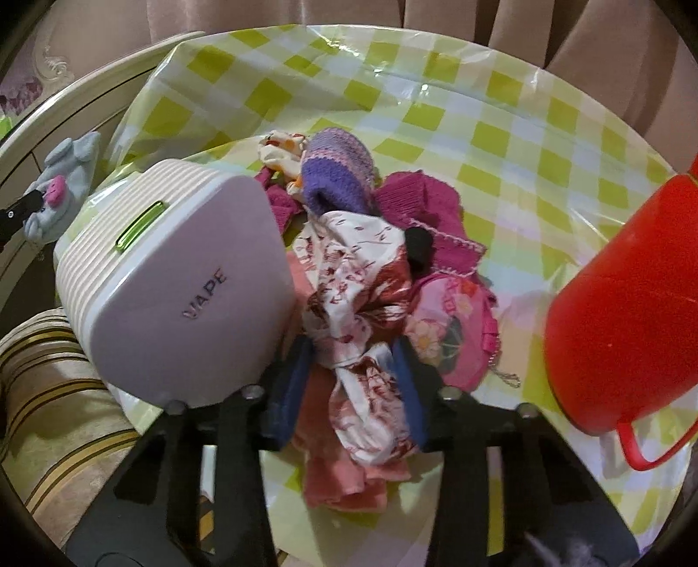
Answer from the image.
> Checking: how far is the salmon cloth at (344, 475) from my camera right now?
Approximately 8.4 cm.
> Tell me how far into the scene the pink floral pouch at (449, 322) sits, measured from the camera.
Approximately 13.6 cm.
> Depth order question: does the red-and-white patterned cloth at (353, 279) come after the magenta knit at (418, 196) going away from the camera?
No.
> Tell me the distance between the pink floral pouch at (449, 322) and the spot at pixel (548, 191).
Approximately 31.0 cm.
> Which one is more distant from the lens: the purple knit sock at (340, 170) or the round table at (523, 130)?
The round table.
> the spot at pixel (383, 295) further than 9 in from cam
No.
